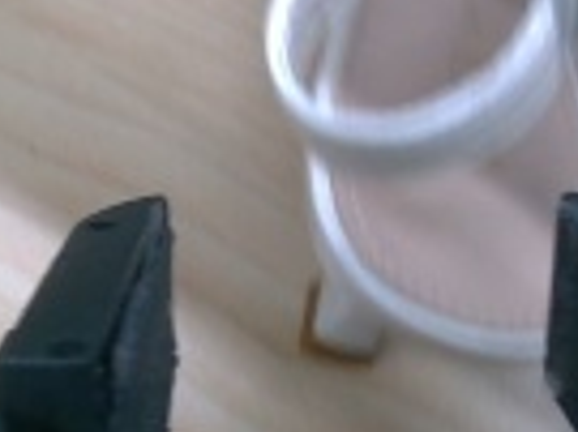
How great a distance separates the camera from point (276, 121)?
8.59 inches

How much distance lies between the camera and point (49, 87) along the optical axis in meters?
0.216

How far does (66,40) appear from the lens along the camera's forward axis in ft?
0.729

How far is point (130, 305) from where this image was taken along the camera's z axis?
8.2 centimetres

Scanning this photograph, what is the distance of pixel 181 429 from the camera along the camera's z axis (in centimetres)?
18.6

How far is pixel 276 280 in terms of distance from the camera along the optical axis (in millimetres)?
201

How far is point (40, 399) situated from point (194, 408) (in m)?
0.119

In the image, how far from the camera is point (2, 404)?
71 millimetres

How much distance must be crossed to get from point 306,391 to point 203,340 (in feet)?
0.078

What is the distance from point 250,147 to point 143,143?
2.4 cm

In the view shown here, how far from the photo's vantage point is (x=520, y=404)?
0.640 feet

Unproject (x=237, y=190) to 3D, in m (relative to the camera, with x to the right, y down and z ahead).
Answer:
(-0.012, -0.006, 0.210)

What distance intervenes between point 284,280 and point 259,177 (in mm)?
25

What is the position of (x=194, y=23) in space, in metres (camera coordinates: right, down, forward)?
(-0.023, -0.047, 0.228)
